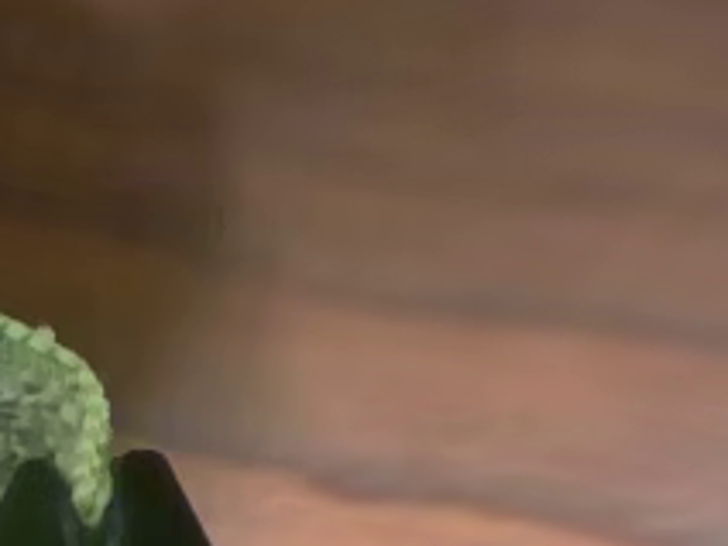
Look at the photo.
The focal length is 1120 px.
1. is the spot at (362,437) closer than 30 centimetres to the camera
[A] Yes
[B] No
A
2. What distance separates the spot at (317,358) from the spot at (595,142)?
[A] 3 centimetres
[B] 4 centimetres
B
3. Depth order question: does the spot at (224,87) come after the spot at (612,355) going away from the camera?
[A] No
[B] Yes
A
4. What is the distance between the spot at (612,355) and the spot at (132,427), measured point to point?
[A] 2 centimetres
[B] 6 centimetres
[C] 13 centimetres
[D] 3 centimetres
B
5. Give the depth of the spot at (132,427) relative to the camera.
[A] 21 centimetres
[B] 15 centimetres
B
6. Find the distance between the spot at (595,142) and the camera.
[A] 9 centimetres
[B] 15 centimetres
B
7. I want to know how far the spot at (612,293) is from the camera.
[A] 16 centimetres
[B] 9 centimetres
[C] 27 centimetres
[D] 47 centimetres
A
